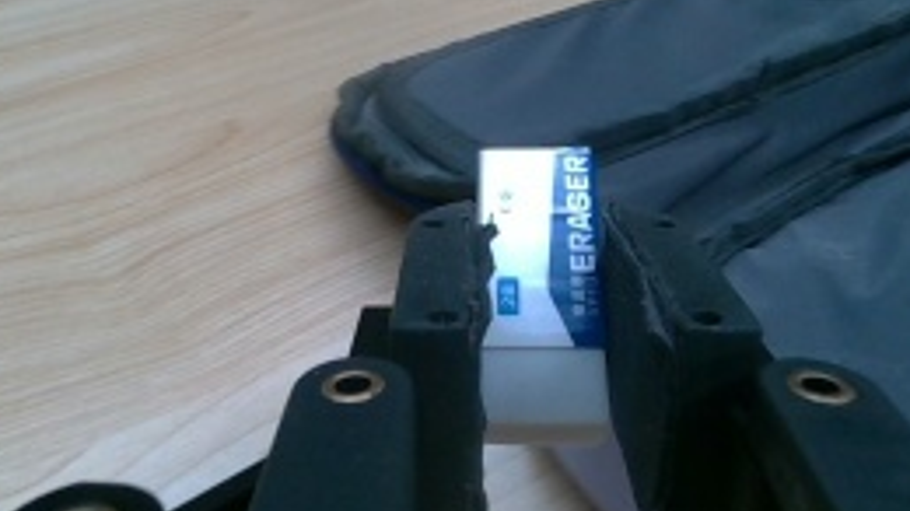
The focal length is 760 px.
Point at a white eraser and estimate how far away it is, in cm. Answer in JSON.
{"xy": [544, 400], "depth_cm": 9.0}
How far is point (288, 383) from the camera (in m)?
0.18
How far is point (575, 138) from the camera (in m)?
0.18
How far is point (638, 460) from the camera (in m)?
0.08
